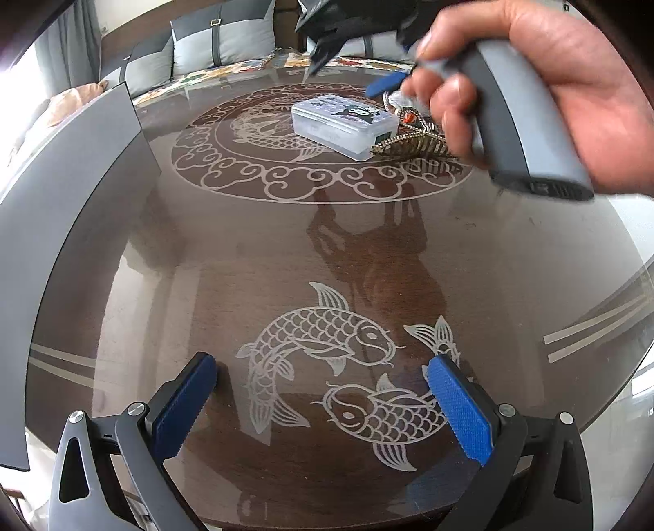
Q: how far away is the point at [320, 192] from the white plastic box located at [343, 123]
Report lengths in cm. Leave out the unit.
A: 6.7
Q: At what distance from the camera does the point at [278, 310] appear? Report lengths in cm. Leave out the unit.
A: 12.8
Q: need distance the point at [533, 293] to the point at [184, 389]
Report lengths in cm. Leave out the unit.
A: 21.3
Q: So how far is the point at [131, 234] from the point at [412, 225]? Report lengths in cm. Leave out the unit.
A: 21.4
Q: between the point at [184, 389] and the white plastic box located at [343, 123] which is further from camera
A: white plastic box located at [343, 123]
Q: Tell me the distance between the camera and the point at [412, 225]. Report lengths in cm. Leave out the unit.
A: 15.8
Q: How far back from the lens is the point at [320, 192]? Report lengths in cm. Leave out the unit.
A: 17.3
